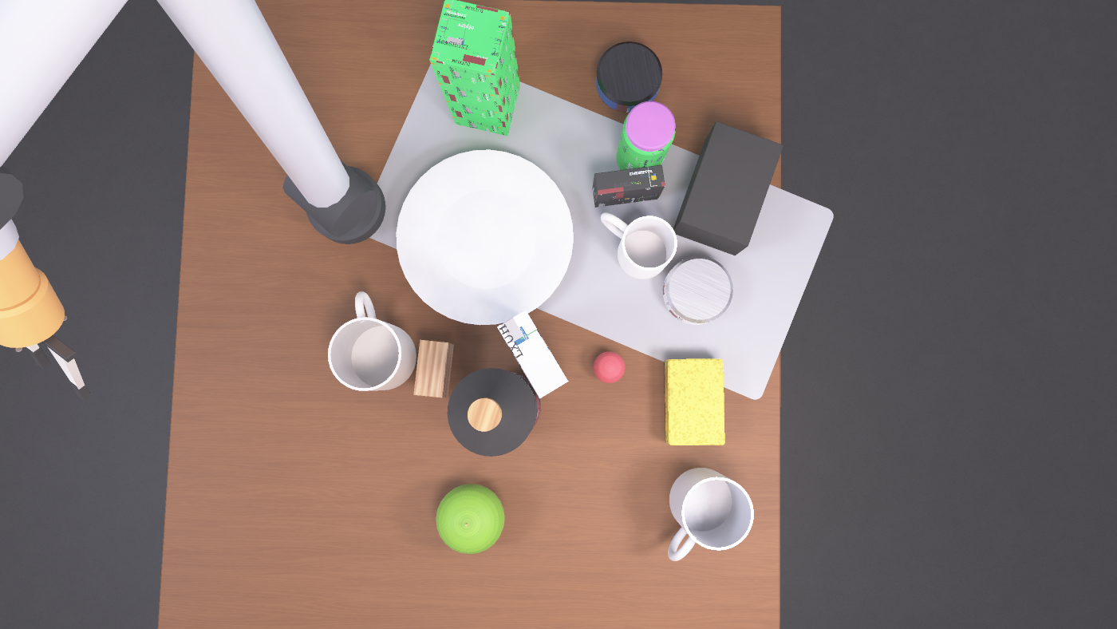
deeper object, the can at pixel x=697, y=290 vs pixel x=129, y=207: Pixel x=129, y=207.
range to the block at pixel x=433, y=369: 40 inches.
farther target (the bottle at pixel x=493, y=411, the mug at pixel x=708, y=512): The mug.
front-most of pixel x=728, y=521, pixel x=507, y=382: Pixel x=507, y=382.
pixel x=424, y=322 camera range: 42 inches.
estimated 3D distance, the mug at pixel x=708, y=512 to pixel x=784, y=506: 38 inches.
